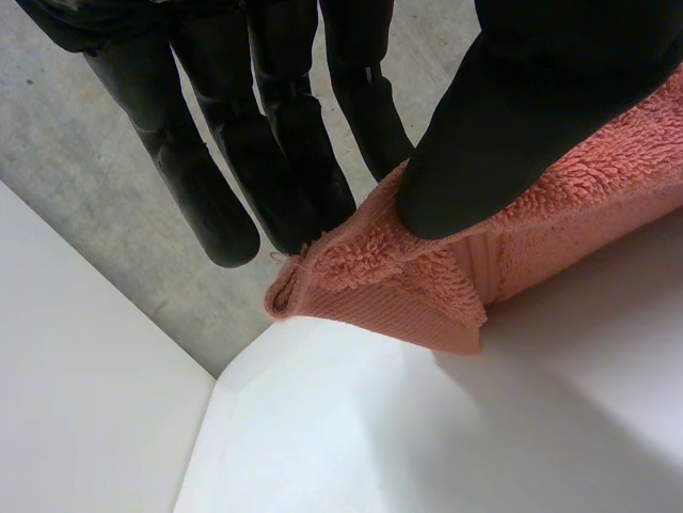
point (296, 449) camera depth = 30.9 cm
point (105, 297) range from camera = 57.4 cm
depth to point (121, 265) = 61.7 cm
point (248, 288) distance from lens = 64.8 cm
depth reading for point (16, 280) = 46.6 cm
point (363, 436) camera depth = 26.2 cm
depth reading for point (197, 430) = 52.0 cm
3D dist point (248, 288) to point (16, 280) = 28.6 cm
